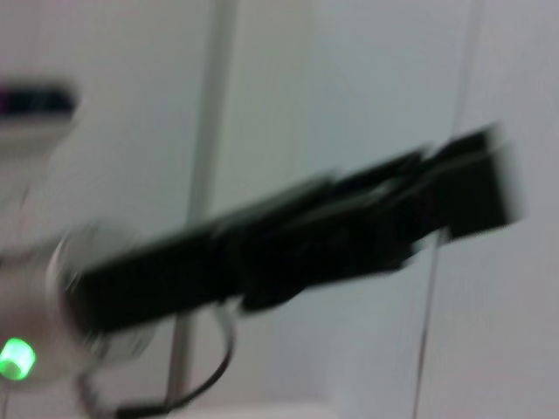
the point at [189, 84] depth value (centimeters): 105.6
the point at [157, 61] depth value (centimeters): 104.5
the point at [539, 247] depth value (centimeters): 42.4
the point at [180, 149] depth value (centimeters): 104.0
